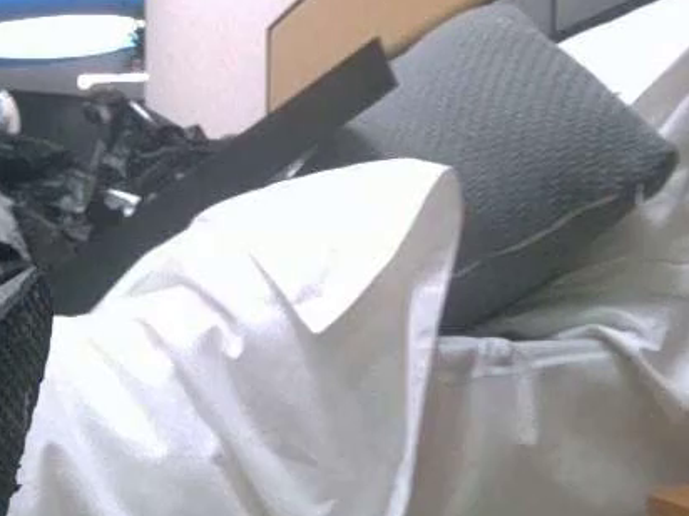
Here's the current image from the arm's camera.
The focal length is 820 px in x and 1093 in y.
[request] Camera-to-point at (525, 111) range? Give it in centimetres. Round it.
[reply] 68 centimeters
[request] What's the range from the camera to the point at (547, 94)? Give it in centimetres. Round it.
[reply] 68 centimeters
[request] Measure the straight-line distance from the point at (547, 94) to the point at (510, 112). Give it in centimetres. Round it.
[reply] 3 centimeters
